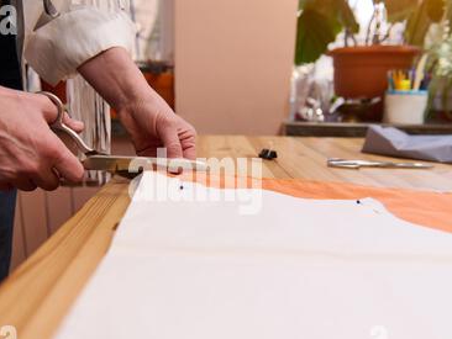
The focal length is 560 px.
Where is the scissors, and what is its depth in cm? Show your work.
Location: (115, 160)
Opposite edges: (50, 127), (205, 170)
Span in the image = sqrt((205 - 50)^2 + (170 - 127)^2) = 161 px
Physical span ≈ 19.4 cm
Distance = focal length * physical span / span in the image = 560 * 19.4 / 161 = 67.5 cm
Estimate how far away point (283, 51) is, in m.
1.049
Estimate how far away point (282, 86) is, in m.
1.119
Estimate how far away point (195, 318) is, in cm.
39.5
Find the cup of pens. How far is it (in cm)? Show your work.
Location: (406, 96)
Opposite edges: (399, 123), (422, 58)
Span in the image = sqrt((422 - 399)^2 + (123 - 58)^2) = 69 px
Physical span ≈ 15.3 cm
Distance = focal length * physical span / span in the image = 560 * 15.3 / 69 = 124.2 cm
